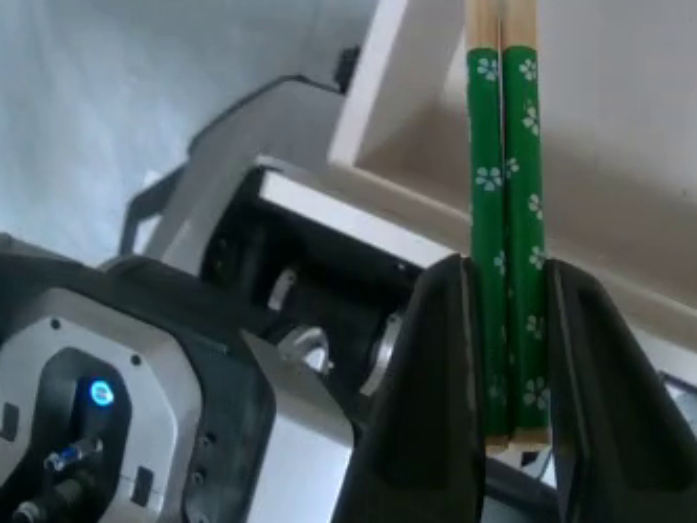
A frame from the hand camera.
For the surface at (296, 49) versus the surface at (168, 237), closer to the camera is the surface at (168, 237).
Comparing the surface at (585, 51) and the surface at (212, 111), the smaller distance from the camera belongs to the surface at (585, 51).
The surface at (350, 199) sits 436 millimeters from the camera.
